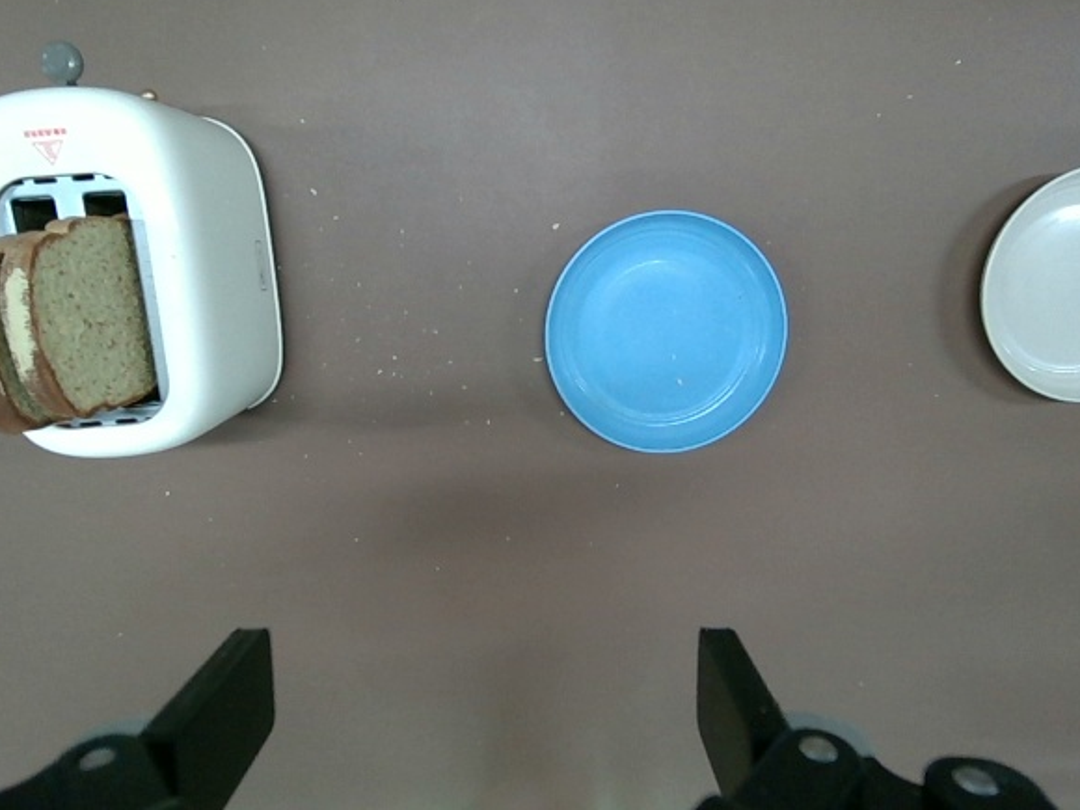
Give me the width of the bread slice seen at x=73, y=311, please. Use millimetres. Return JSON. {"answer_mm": 80}
